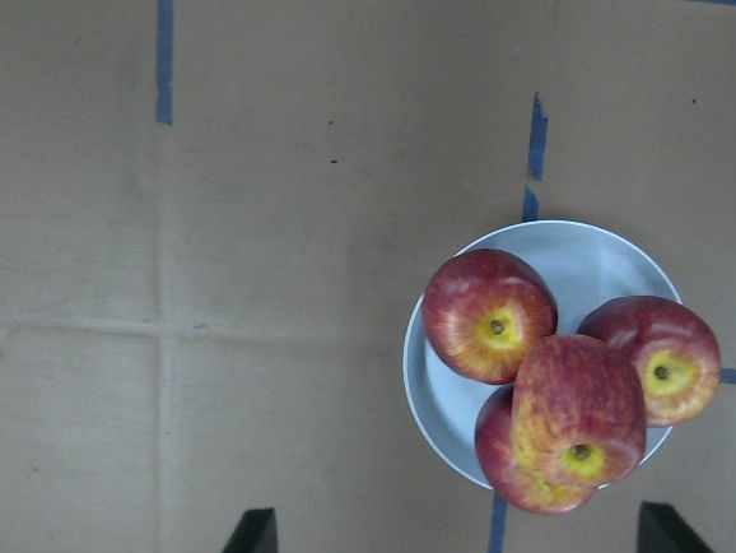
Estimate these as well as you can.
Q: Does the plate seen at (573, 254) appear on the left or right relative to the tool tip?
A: right
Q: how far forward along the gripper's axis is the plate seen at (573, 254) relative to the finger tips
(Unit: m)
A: 0.219 m
